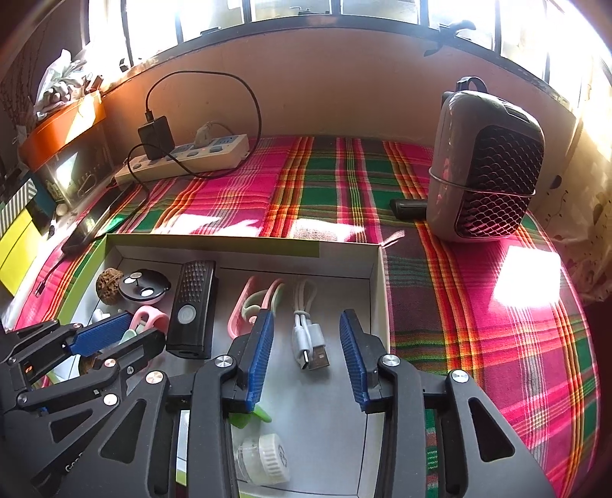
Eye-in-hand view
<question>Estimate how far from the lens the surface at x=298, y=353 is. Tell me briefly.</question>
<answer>About 11.8 cm from the camera.</answer>
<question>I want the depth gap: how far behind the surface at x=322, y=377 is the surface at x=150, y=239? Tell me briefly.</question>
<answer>It's 4.1 cm deeper.</answer>
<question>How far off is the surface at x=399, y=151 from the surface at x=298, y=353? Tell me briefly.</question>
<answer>Just about 33.1 cm.</answer>
